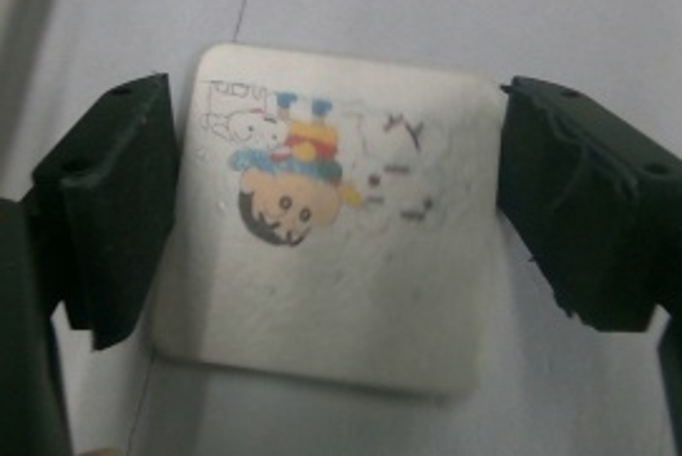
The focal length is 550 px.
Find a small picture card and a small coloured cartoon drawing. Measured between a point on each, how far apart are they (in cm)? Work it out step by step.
Small picture card: pixel (333, 253), depth ≈ 8.4 cm
Small coloured cartoon drawing: pixel (295, 190), depth ≈ 8.7 cm
Offset across the image ≈ 1.1 cm
Depth offset = 8.7 − 8.4 = 0.3 cm
Straight-line distance = √(offset across the image² + depth offset²) = √(1.1² + 0.3²) = 1.1 cm
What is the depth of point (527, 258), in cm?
10.1
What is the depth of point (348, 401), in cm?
9.8
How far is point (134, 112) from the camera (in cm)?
7.8
